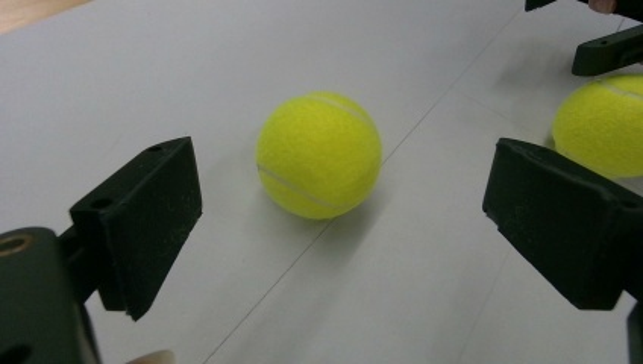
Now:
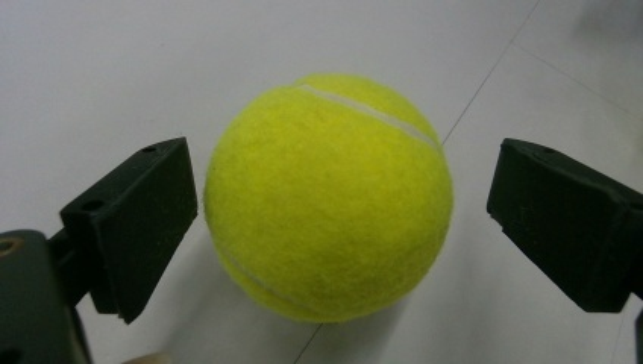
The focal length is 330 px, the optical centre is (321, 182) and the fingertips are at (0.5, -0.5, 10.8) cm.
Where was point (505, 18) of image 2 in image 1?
[448, 73]
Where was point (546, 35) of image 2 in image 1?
[476, 83]
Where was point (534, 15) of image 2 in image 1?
[469, 71]
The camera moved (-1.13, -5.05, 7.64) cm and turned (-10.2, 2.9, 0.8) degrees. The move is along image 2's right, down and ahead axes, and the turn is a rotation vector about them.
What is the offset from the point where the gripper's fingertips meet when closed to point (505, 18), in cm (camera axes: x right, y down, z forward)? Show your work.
Same point in image 1: (448, 73)
Lens distortion: small
With the camera's turn undone = (448, 73) rotated by (10.2, -2.9, -0.8) degrees = (436, 4)
Disparity in x = 436 - 505 = -69 px
Pixels from centre = 436 - 321 = 115 px
Depth = (focal length · move right - pixels from centre · move ahead) / disparity = (330 · (-1.13) - 115 · 7.64) / (-69) = (-372.9 - 878.6) / (-69) = -1251.5 / (-69) = 18.1 cm
Right of the camera ≈ 10.2 cm
Down from the camera ≈ -9.1 cm
Offset = (right, down, depth) - fingertips = (10.2, -9.1, 18.1) - (0.5, -0.5, 10.8) = (9.7, -8.6, 7.3) cm
Between the fingers? no
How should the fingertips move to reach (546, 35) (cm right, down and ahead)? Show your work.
Same point in image 1: (476, 83)
Lens distortion: small
With the camera's turn undone = (476, 83) rotated by (10.2, -2.9, -0.8) degrees = (465, 16)
Disparity in x = 465 - 546 = -81 px
Pixels from centre = 465 - 321 = 144 px
Depth = (focal length · move right - pixels from centre · move ahead) / disparity = (330 · (-1.13) - 144 · 7.64) / (-81) = (-372.9 - 1100.16) / (-81) = -1473.06 / (-81) = 18.2 cm
Right of the camera ≈ 12.6 cm
Down from the camera ≈ -8.1 cm
Offset = (right, down, depth) - fingertips = (12.6, -8.1, 18.2) - (0.5, -0.5, 10.8) = (12.1, -7.6, 7.4) cm
Between the fingers? no
